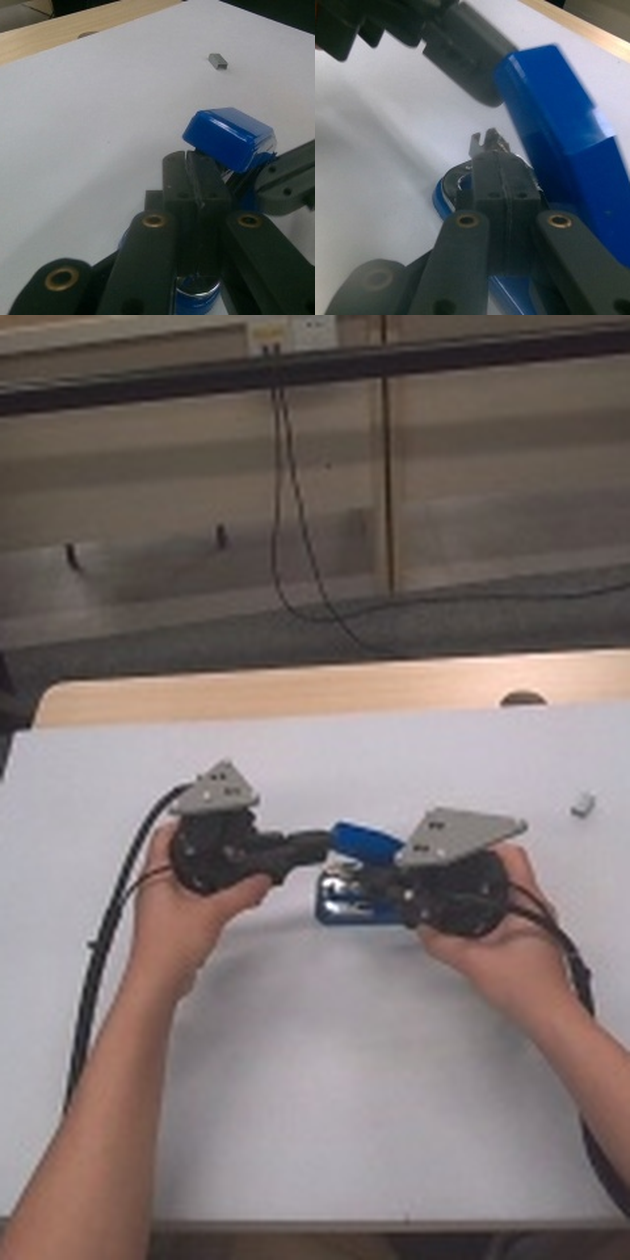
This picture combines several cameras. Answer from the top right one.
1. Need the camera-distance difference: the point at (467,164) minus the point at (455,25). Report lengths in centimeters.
The difference in camera distance, the point at (467,164) minus the point at (455,25), is 5.4 cm.
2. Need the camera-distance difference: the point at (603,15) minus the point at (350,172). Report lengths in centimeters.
The difference in camera distance, the point at (603,15) minus the point at (350,172), is 115.0 cm.
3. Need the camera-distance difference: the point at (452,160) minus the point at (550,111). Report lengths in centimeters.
The difference in camera distance, the point at (452,160) minus the point at (550,111), is 8.4 cm.
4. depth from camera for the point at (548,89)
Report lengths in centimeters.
The estimated depth of the point at (548,89) from the camera is 10.4 cm.
